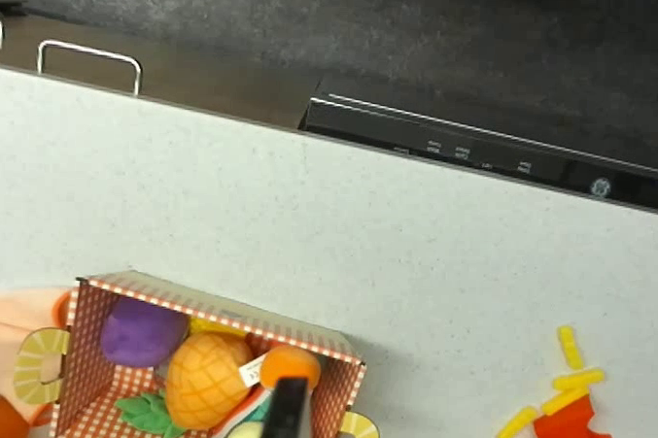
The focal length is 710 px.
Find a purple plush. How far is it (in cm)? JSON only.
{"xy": [146, 328], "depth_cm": 67.3}
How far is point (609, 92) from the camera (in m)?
1.51
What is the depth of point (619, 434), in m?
0.80
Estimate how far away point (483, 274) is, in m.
0.72
